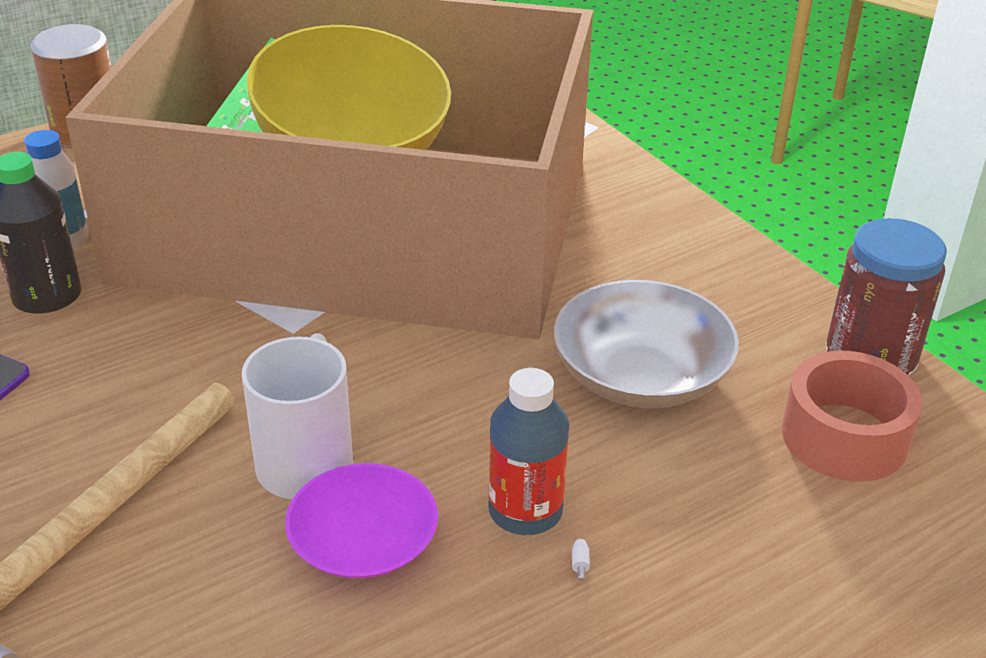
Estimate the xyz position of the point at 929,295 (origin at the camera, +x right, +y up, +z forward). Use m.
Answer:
(0.344, 0.026, 0.991)

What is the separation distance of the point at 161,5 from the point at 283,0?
35.8 centimetres

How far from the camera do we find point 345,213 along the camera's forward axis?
3.411 ft

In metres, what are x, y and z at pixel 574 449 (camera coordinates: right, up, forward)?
(0.063, -0.094, 0.979)

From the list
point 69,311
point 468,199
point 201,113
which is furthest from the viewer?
point 201,113

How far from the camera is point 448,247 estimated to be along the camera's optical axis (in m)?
1.04

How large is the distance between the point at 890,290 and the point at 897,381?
7.1 centimetres

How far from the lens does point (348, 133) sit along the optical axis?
3.789 ft

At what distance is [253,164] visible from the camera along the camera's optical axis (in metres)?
1.03

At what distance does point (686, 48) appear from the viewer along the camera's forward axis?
3.37 m

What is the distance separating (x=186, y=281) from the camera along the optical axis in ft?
3.66

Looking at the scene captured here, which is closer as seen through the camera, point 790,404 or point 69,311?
point 790,404

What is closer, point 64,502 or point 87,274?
point 64,502

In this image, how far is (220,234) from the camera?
3.533 ft

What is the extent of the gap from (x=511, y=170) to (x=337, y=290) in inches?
8.05

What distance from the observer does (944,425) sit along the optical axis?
3.306 ft

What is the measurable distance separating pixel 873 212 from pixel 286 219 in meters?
1.98
